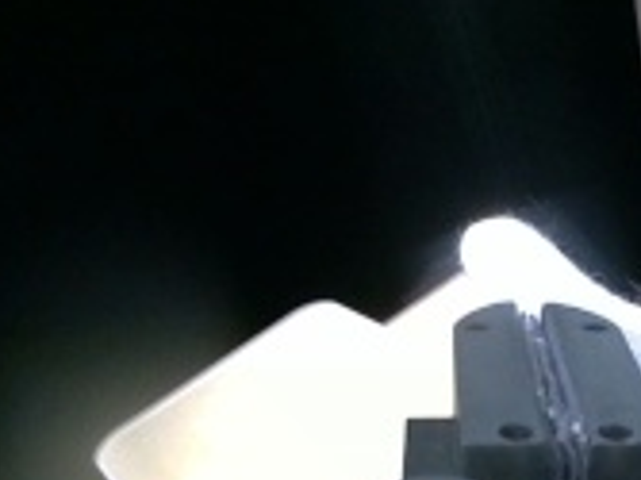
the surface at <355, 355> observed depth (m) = 0.61
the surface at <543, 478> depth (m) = 0.08
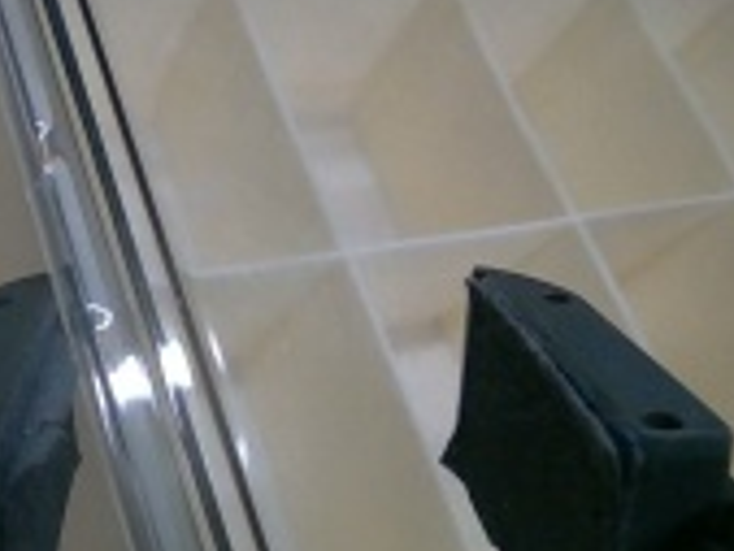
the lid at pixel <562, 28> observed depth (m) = 0.26
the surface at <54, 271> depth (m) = 0.09
